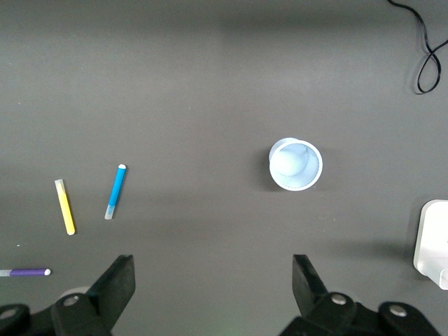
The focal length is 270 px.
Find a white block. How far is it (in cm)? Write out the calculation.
Position in the image: (433, 243)
Endpoints: (430, 201), (430, 278)
Size in the image = 278 − 201 = 77 px
Actual size ≈ 15.8 cm
Distance = focal length × actual size / size in the image = 270 × 15.8 / 77 = 55.4 cm
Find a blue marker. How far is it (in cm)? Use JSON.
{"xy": [115, 191], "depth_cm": 60.0}
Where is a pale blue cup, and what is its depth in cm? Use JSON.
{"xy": [295, 165], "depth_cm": 55.5}
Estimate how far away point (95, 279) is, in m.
0.657
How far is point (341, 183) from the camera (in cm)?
56.9
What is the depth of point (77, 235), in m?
0.638
